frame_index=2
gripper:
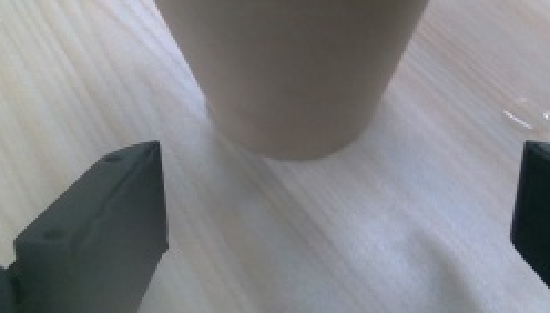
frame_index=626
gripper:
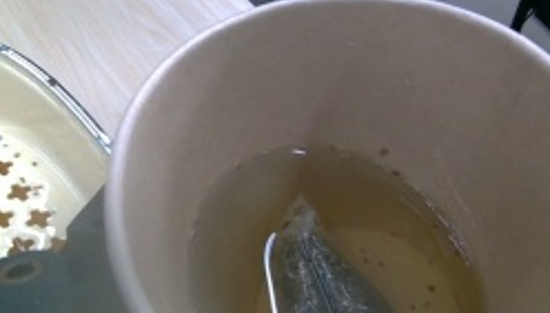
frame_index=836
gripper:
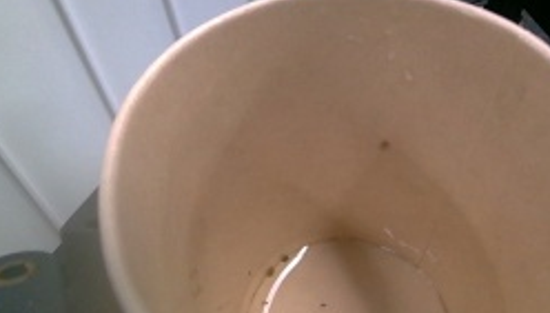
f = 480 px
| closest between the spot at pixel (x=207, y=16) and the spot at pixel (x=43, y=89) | The spot at pixel (x=43, y=89) |
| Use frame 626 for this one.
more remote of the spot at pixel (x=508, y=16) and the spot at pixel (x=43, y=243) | The spot at pixel (x=508, y=16) |
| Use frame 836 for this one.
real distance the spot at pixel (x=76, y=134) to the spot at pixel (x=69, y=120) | 0.5 centimeters |
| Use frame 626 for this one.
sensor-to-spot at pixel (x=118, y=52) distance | 37.4 centimeters |
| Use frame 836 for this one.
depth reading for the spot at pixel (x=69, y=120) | 13.8 centimeters |
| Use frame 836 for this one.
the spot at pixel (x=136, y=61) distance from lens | 15.0 centimeters |
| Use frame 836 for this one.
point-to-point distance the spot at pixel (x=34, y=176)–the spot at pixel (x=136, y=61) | 4.5 centimeters |
